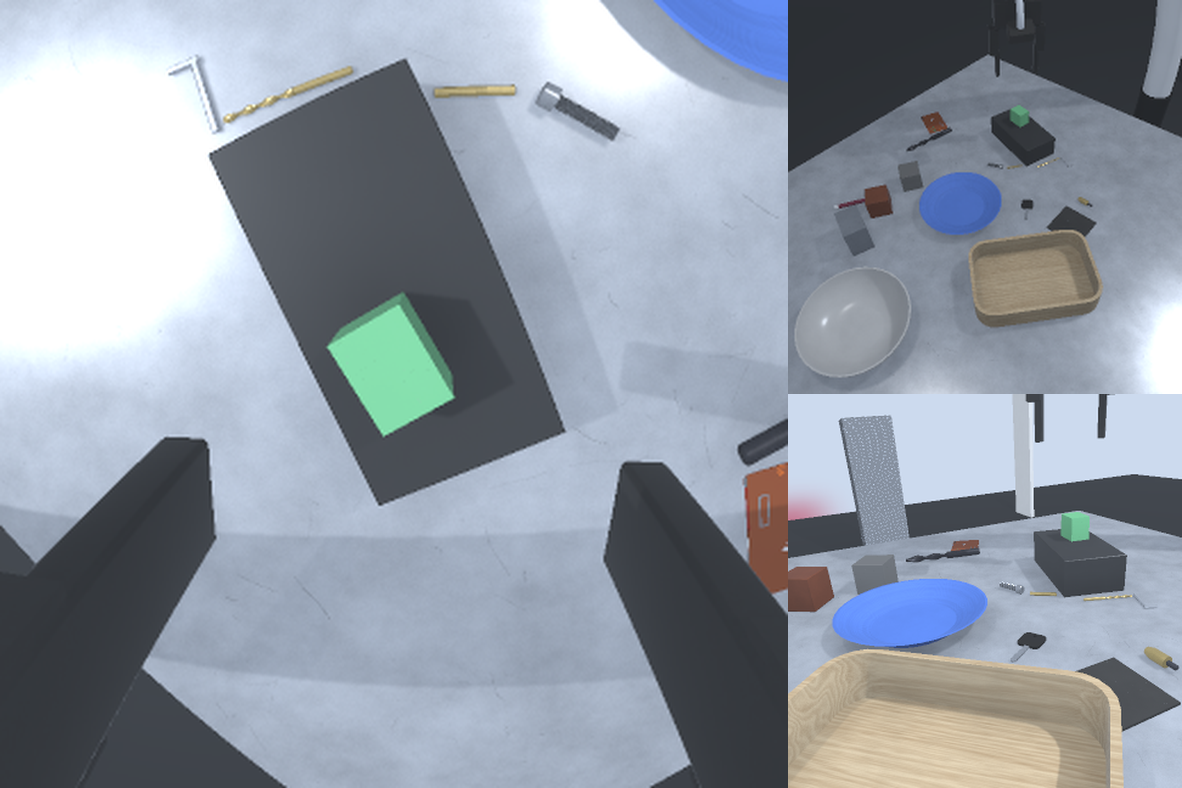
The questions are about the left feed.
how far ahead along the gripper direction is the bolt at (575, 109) about 185 mm
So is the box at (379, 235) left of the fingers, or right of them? left
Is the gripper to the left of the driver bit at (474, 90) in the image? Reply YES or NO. YES
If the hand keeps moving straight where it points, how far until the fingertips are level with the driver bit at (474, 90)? about 190 mm
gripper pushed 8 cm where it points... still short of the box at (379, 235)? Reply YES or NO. YES
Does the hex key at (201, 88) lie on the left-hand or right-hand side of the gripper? left
